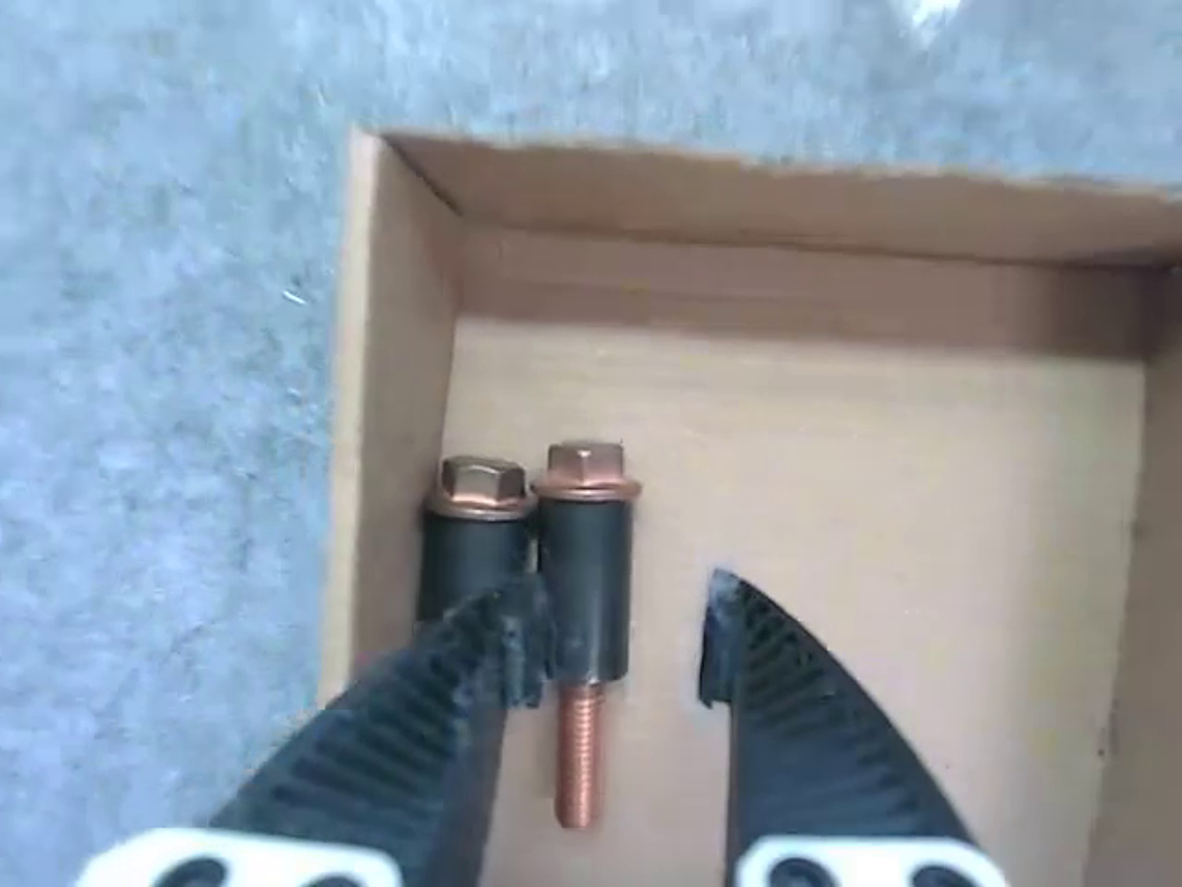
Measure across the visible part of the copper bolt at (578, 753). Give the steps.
Real size ≈ 2.8 cm
Edges: (577, 828), (580, 686)
Apparent size = √((580 - 577)² + (828 - 686)²) = 142 px
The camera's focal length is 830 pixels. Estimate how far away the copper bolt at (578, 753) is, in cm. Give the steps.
Depth = focal length · real size / apparent size = 830 · 2.8 / 142 = 16.4 cm
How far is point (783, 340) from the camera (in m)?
0.163
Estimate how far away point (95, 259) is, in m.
0.162
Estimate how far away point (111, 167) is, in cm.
16.0
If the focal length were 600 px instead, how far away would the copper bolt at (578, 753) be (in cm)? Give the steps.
Depth = focal length · real size / apparent size = 600 · 2.8 / 142 = 11.8 cm
